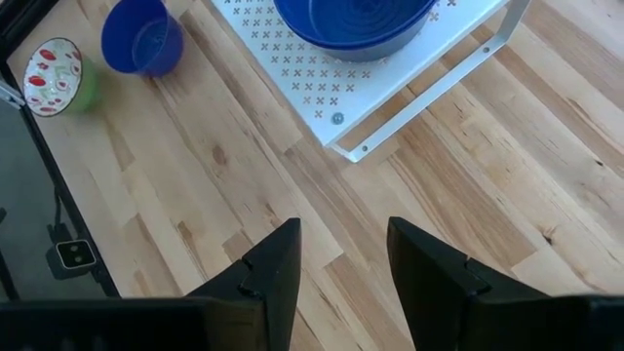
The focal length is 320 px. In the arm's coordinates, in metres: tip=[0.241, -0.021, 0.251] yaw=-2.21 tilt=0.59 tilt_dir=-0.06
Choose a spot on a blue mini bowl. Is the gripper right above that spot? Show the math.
Blue mini bowl: pixel (361, 29)
Where the gripper would land: (408, 220)
Error right in the image ≈ -0.017 m
Error up in the image ≈ 0.144 m
Image right, in the arm's axes = (cos(yaw), sin(yaw)) = (cos(-2.21), sin(-2.21)) = (-0.597, -0.803)
Image up, in the arm's axes = (-sin(yaw), cos(yaw)) = (0.803, -0.597)
Move = error right * image right + error up * image up = -0.017 * (-0.597, -0.803) + 0.144 * (0.803, -0.597) = (0.126, -0.072) m
New position = tip + move = (0.241, -0.021) + (0.126, -0.072) = (0.367, -0.093) m
Length of the move = sqrt(0.126^2 + (-0.072)^2) = 0.145 m
Lined up (within 0.02 m)? 0.145 >= 0.02, so no
